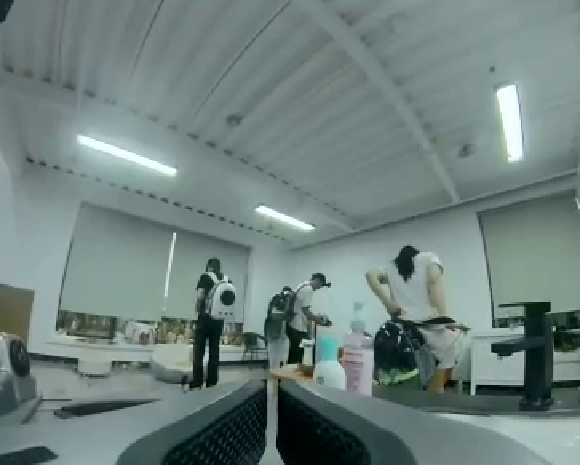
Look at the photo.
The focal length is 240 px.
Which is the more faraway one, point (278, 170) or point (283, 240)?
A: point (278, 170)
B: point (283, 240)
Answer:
B: point (283, 240)
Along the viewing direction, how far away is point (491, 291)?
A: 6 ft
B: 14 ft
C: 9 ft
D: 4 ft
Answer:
C: 9 ft
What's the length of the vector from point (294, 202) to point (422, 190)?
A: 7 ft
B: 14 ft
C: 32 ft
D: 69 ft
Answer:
A: 7 ft
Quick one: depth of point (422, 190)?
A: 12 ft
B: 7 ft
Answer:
A: 12 ft
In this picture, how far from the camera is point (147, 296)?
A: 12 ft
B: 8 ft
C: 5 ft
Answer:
A: 12 ft
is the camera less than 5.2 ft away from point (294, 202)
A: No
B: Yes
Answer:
A: No
